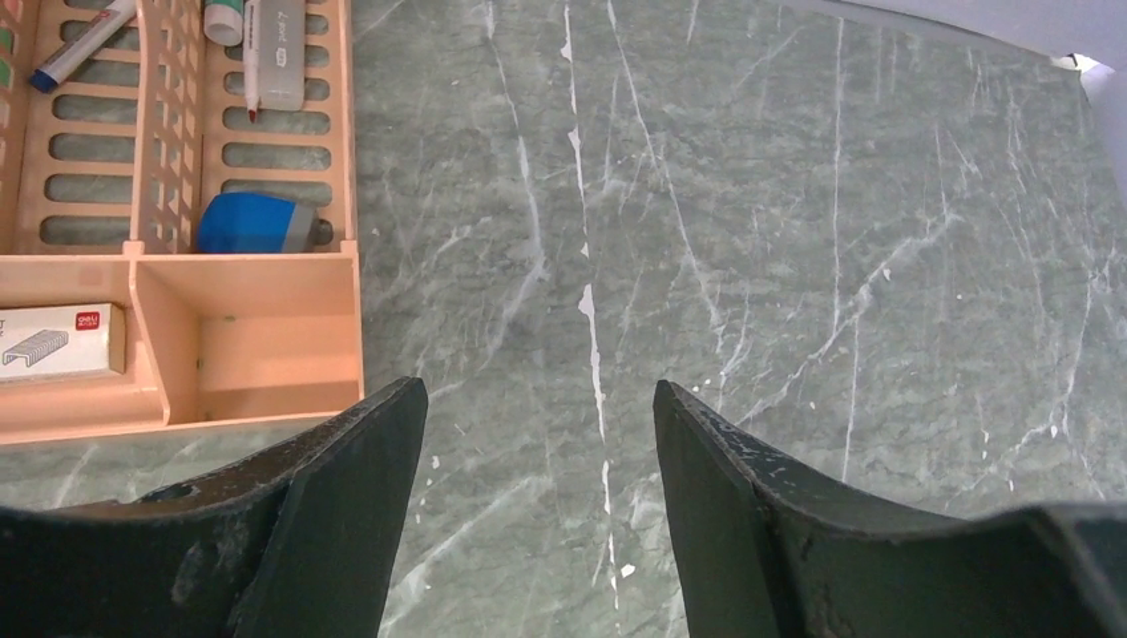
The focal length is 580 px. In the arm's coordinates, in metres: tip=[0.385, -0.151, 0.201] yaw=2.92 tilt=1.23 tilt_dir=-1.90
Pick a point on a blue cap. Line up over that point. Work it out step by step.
Blue cap: pixel (40, 80)
Going straight down, the gripper lands at: (451, 457)
Gap right in the picture ~ -0.229 m
Gap up in the picture ~ 0.179 m
Picture right, in the arm's axes = (cos(yaw), sin(yaw)) = (cos(2.92), sin(2.92)) = (-0.976, 0.220)
Picture up, in the arm's axes = (-sin(yaw), cos(yaw)) = (-0.220, -0.976)
Move = gap right * picture right + gap up * picture up = -0.229 * (-0.976, 0.220) + 0.179 * (-0.220, -0.976) = (0.184, -0.225) m
New position = tip + move = (0.385, -0.151) + (0.184, -0.225) = (0.569, -0.376) m
Length of the move = sqrt(0.184**2 + (-0.225)**2) = 0.291 m
Lined up already (within 0.02 m)? 0.291 >= 0.02, so no
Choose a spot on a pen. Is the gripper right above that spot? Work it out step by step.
Pen: pixel (247, 87)
Going straight down, the gripper lands at: (451, 457)
Gap right in the picture ~ -0.135 m
Gap up in the picture ~ 0.200 m
Picture right, in the arm's axes = (cos(yaw), sin(yaw)) = (cos(2.92), sin(2.92)) = (-0.976, 0.220)
Picture up, in the arm's axes = (-sin(yaw), cos(yaw)) = (-0.220, -0.976)
Move = gap right * picture right + gap up * picture up = -0.135 * (-0.976, 0.220) + 0.200 * (-0.220, -0.976) = (0.088, -0.225) m
New position = tip + move = (0.385, -0.151) + (0.088, -0.225) = (0.473, -0.376) m
Length of the move = sqrt(0.088**2 + (-0.225)**2) = 0.242 m
Lined up (within 0.02 m)? 0.242 >= 0.02, so no
